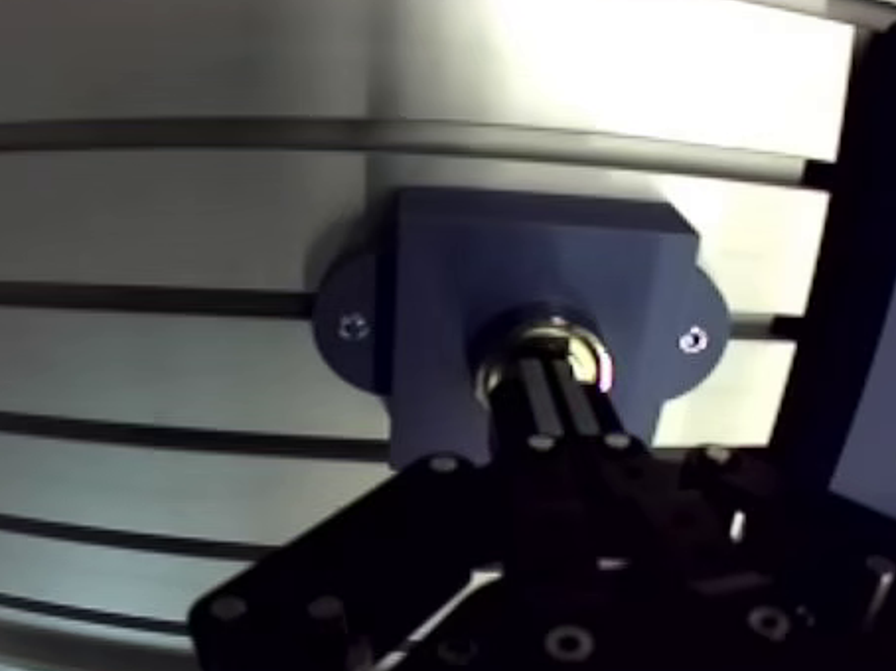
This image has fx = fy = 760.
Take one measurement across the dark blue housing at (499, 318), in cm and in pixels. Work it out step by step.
True size ≈ 11.5 cm
Opposite edges: (314, 333), (726, 301)
Size in the image = √((726 - 314)² + (333 - 301)²) = 413 px
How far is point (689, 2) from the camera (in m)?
0.17
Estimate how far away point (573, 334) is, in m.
0.18
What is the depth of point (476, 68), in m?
0.18
